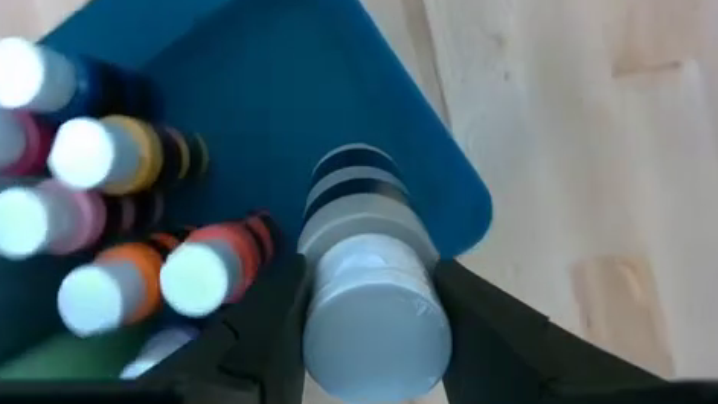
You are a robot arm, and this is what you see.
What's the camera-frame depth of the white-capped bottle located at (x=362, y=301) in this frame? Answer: About 8.4cm
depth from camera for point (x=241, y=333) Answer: About 7.0cm
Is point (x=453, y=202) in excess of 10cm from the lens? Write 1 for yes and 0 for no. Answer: 1
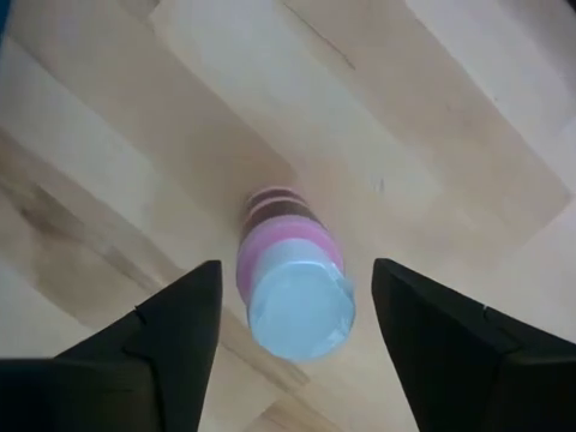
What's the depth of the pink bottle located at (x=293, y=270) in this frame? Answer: About 9.4cm
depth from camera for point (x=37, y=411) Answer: About 3.3cm
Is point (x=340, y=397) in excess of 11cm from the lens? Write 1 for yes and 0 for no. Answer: 1
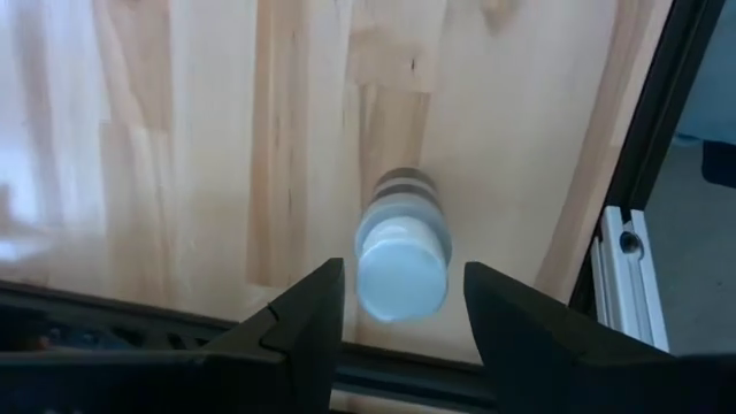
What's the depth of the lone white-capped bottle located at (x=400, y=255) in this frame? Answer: About 10.5cm
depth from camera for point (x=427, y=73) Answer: About 17.9cm
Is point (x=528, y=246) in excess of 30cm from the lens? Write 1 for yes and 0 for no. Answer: 0
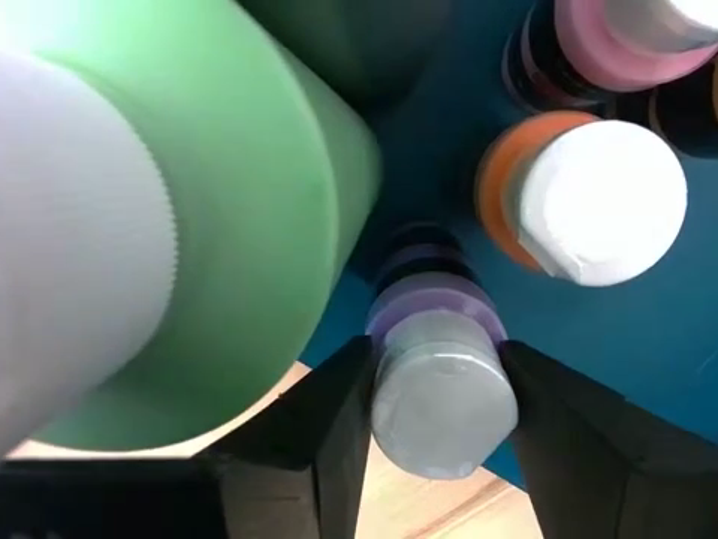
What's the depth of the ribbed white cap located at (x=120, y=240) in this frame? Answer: About 3.0cm
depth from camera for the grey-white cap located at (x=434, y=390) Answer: About 8.4cm
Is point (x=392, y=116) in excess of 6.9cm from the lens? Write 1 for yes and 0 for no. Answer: 1
